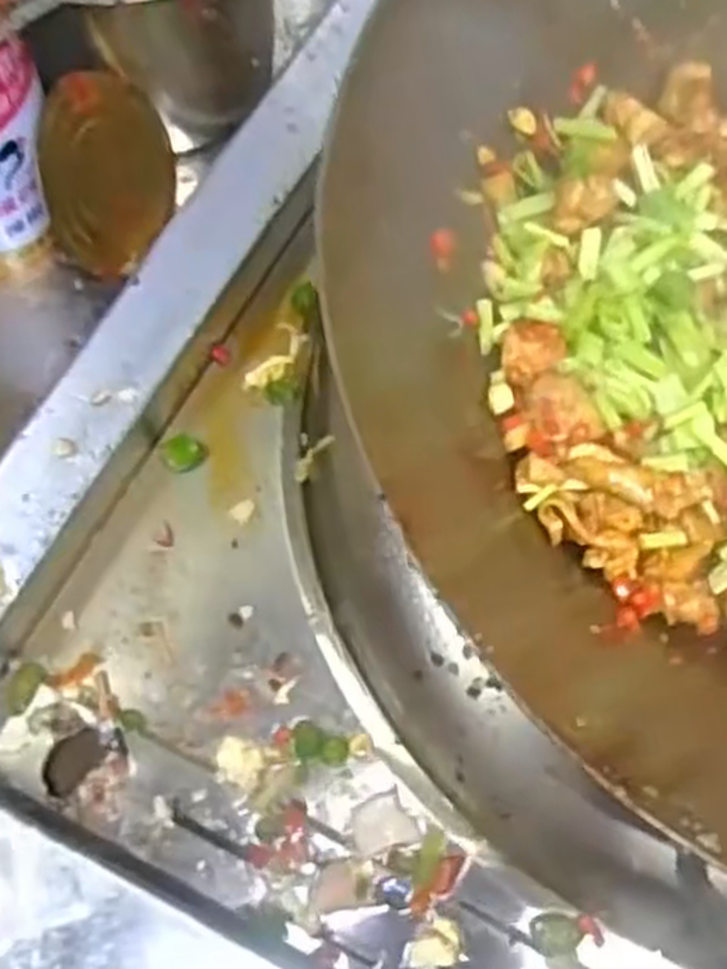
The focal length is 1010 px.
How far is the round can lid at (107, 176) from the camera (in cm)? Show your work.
Edge pixels: (107, 70), (107, 281)
True size ≈ 9.8 cm
Apparent size = 281 − 70 = 211 px
Distance from the camera = focal length × true size / apparent size = 1010 × 9.8 / 211 = 46.9 cm
